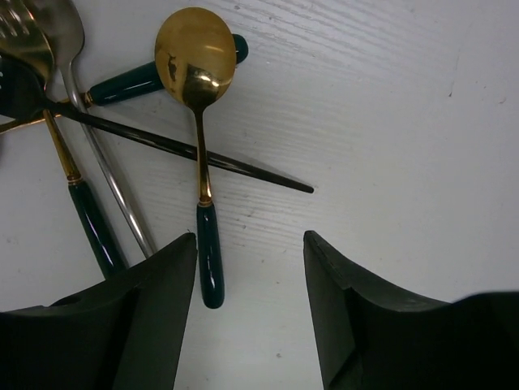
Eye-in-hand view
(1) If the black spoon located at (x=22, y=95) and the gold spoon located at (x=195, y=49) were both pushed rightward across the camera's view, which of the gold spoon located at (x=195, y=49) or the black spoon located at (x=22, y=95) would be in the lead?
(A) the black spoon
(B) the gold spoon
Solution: B
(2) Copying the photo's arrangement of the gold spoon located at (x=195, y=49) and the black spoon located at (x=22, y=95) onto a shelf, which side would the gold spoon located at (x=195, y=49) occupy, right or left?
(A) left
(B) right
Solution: B
